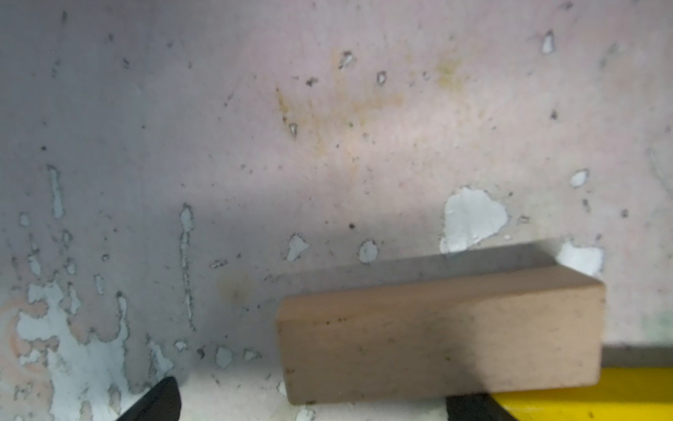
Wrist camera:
**Question:** Determine whether the surface at <375, 279> is located at a distance greater than 0.048 m from the camera.
**Answer:** yes

**Question:** Determine whether the surface at <557, 271> is located at a distance greater than 0.04 m from the camera.
**Answer:** yes

**Question:** Determine whether the surface at <58, 253> is located at a distance greater than 0.2 m from the camera.
**Answer:** no

**Question:** Determine whether the surface at <17, 381> is located at a distance greater than 0.041 m from the camera.
**Answer:** yes

**Question:** Determine whether the surface at <102, 242> is located at a distance greater than 0.05 m from the camera.
**Answer:** yes

**Question:** Determine whether the surface at <525, 19> is located at a distance greater than 0.06 m from the camera.
**Answer:** yes

